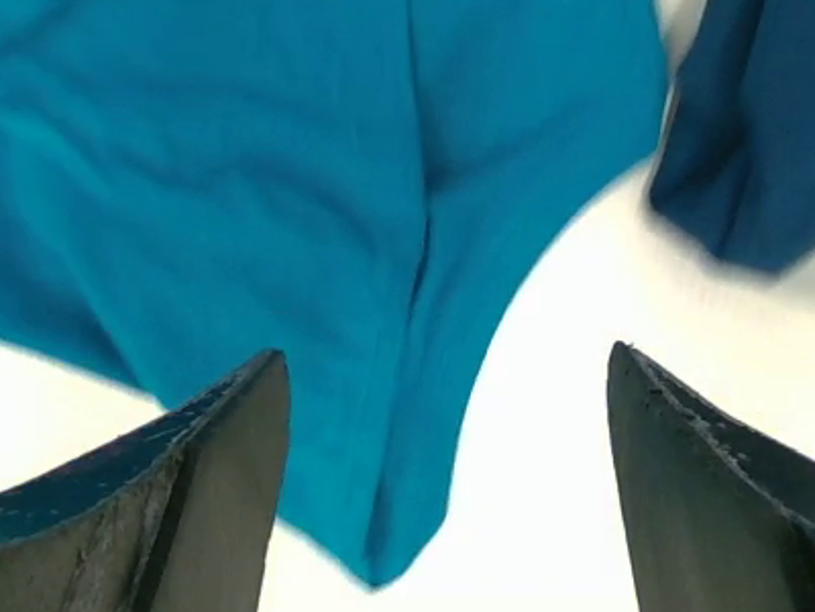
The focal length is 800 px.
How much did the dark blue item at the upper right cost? The photo cannot show that.
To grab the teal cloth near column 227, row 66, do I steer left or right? Left
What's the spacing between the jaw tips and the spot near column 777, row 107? 0.147 m
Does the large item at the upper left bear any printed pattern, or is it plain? It is plain, with no printed pattern visible.
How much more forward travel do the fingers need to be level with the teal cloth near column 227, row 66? 0.134 m
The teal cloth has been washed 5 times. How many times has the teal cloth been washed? 5 times.
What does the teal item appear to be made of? It appears to be made of soft woven or knitted fabric.
